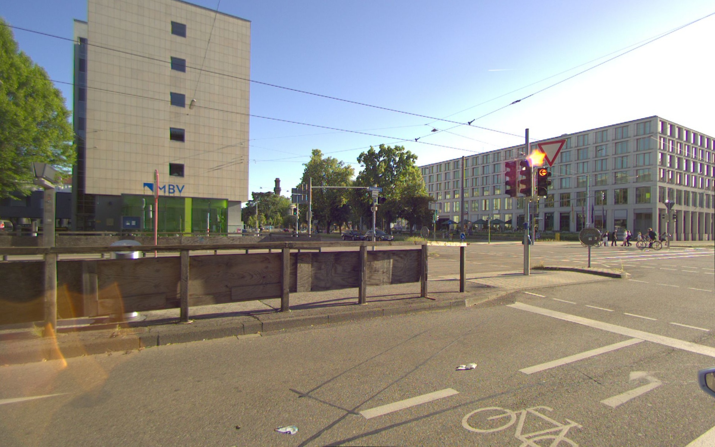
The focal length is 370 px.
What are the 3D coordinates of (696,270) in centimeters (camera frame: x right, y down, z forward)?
(1213, 153, 1321)

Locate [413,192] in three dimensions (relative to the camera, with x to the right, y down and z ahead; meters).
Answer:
(8.60, -5.19, 59.34)

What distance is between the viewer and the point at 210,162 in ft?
122

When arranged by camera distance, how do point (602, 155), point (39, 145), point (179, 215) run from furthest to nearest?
point (602, 155)
point (179, 215)
point (39, 145)

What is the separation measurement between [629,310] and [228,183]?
121 feet

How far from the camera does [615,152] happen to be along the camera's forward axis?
75175 millimetres

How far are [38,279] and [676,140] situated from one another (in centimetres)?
10070

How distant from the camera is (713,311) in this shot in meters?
6.79

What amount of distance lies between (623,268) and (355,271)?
465 inches

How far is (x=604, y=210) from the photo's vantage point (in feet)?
253

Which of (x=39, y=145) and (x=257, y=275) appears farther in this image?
(x=39, y=145)

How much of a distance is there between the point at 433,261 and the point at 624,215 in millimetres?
77034

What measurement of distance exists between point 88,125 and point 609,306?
129 ft

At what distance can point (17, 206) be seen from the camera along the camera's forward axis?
54.6 metres

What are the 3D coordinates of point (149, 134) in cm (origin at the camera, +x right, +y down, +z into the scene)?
(-1982, -833, 3456)

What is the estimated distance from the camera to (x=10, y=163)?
2375 centimetres

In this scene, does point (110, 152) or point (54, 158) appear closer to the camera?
point (54, 158)

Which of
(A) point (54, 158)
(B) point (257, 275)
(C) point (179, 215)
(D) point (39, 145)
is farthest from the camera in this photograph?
(C) point (179, 215)

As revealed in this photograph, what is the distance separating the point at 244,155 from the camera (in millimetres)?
38972

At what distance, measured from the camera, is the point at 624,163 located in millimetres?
73732

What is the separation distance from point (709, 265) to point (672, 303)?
1051cm

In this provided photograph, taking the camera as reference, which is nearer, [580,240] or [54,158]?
[580,240]

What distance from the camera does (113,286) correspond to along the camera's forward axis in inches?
184
